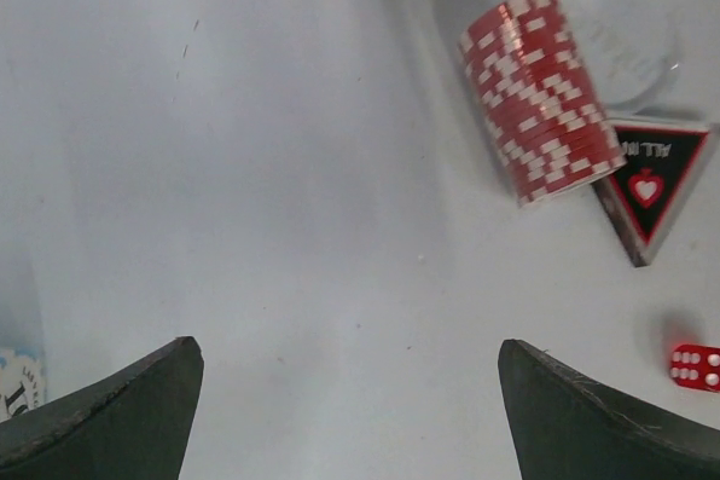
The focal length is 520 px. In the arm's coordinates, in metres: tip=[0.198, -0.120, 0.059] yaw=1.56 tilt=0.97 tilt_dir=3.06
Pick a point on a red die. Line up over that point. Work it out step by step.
Red die: at (703, 365)
Where the gripper would land: (334, 348)
Offset right in the image ≈ 0.146 m
Offset up in the image ≈ -0.008 m
Image right, in the arm's axes = (cos(yaw), sin(yaw)) = (cos(1.56), sin(1.56)) = (0.011, 1.000)
Image up, in the arm's axes = (-sin(yaw), cos(yaw)) = (-1.000, 0.011)
Move = offset right · image right + offset up · image up = 0.146 · (0.011, 1.000) + (-0.008) · (-1.000, 0.011) = (0.010, 0.146) m
New position = tip + move = (0.198, -0.120) + (0.010, 0.146) = (0.208, 0.026) m
Length of the move = √(0.010² + 0.146²) = 0.146 m
Lined up before the move (within 0.02 m)? 0.146 ≥ 0.02, so no
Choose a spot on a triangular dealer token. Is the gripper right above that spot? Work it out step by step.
Triangular dealer token: at (668, 145)
Where the gripper would land: (334, 348)
Offset right in the image ≈ 0.138 m
Offset up in the image ≈ 0.082 m
Image right, in the arm's axes = (cos(yaw), sin(yaw)) = (cos(1.56), sin(1.56)) = (0.011, 1.000)
Image up, in the arm's axes = (-sin(yaw), cos(yaw)) = (-1.000, 0.011)
Move = offset right · image right + offset up · image up = 0.138 · (0.011, 1.000) + 0.082 · (-1.000, 0.011) = (-0.080, 0.139) m
New position = tip + move = (0.198, -0.120) + (-0.080, 0.139) = (0.118, 0.019) m
Length of the move = √((-0.080)² + 0.139²) = 0.160 m
Lined up (within 0.02 m)? 0.160 ≥ 0.02, so no
